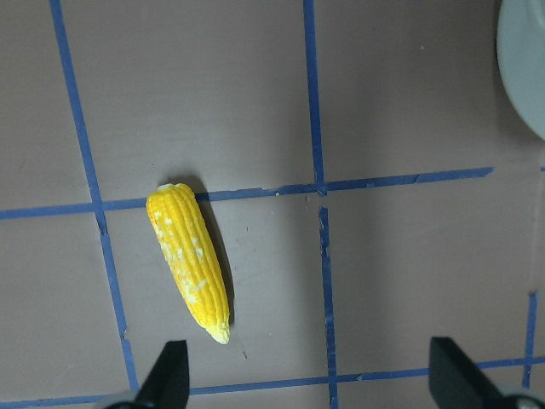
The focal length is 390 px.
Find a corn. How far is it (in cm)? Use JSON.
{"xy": [174, 215], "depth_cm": 35.2}
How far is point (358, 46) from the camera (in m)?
0.350
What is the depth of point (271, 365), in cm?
42.8
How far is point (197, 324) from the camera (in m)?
0.415
